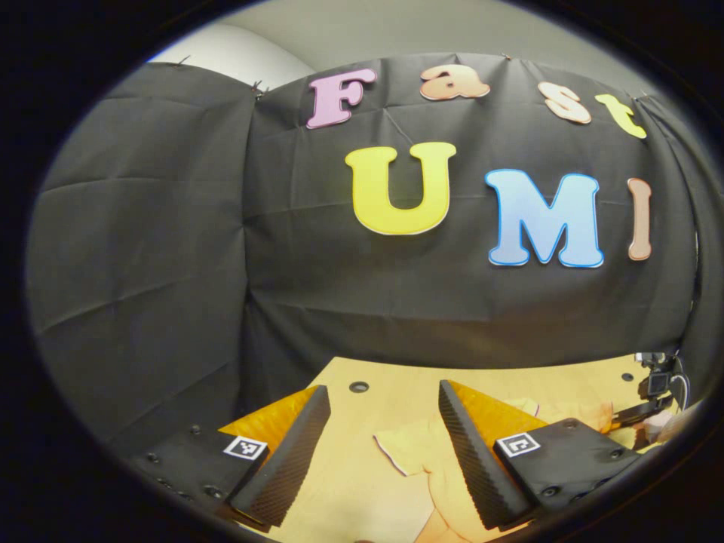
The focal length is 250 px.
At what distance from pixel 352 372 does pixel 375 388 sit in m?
0.116

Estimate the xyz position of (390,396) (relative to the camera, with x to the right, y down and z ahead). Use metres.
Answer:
(0.070, 0.387, 0.575)

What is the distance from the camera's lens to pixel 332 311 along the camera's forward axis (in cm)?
82.1

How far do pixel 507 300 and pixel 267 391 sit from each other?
109.1 cm

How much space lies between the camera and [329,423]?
1.556 feet

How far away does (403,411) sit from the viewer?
19.94 inches

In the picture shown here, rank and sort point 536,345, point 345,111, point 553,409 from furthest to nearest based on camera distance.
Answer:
point 345,111 → point 536,345 → point 553,409

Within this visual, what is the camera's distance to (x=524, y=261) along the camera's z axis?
589 millimetres

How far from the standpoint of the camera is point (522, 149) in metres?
0.559

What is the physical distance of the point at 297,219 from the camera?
2.867 ft

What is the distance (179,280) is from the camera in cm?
67.4

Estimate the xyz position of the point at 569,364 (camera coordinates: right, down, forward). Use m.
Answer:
(0.688, 0.357, 0.524)

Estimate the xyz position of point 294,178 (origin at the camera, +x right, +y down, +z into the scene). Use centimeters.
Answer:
(-27.9, -42.6, 88.6)

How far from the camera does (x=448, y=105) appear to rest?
2.162 ft

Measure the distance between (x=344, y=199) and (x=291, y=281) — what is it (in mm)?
392

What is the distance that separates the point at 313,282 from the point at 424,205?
48.2 centimetres

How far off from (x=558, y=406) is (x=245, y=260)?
1280mm

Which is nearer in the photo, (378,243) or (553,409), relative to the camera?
(553,409)

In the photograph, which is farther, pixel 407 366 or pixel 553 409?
pixel 407 366

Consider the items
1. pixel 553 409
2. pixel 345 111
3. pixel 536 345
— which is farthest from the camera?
pixel 345 111

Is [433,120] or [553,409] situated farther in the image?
[433,120]

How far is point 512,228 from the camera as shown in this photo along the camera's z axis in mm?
599

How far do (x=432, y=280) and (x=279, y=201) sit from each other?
2.244ft
